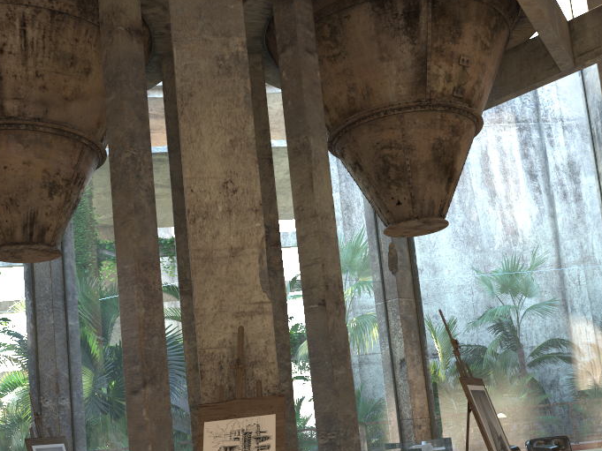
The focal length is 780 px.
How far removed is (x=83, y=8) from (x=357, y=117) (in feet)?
10.7

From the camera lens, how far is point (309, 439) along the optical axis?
40.1 metres

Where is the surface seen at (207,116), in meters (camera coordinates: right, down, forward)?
(-0.78, -0.89, 6.68)

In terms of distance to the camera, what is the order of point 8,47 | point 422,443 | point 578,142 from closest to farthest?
point 8,47 → point 422,443 → point 578,142

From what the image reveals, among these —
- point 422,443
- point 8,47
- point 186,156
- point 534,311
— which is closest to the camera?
point 186,156

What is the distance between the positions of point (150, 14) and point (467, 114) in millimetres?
3948

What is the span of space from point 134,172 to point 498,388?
42.7m

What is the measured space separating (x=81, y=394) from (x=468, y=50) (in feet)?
101

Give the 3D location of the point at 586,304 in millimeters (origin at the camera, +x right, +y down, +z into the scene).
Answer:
(19378, 5313, 52070)

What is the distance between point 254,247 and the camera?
6408mm

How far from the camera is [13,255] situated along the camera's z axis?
9.19m

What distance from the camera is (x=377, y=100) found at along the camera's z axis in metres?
9.32

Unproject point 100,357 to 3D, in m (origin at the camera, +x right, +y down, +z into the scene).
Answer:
(-9.97, 6.58, 38.30)

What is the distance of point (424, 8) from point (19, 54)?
14.6 ft

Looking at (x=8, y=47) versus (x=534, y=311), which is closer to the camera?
(x=8, y=47)

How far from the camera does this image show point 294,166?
832cm

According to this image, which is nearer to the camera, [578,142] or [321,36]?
[321,36]

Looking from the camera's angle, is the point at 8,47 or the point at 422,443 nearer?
the point at 8,47

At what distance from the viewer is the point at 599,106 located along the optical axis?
1320cm

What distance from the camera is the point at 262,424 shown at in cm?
550

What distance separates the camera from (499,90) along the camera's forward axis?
11.4 m

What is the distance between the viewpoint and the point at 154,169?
4743 centimetres

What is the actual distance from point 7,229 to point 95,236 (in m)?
37.6
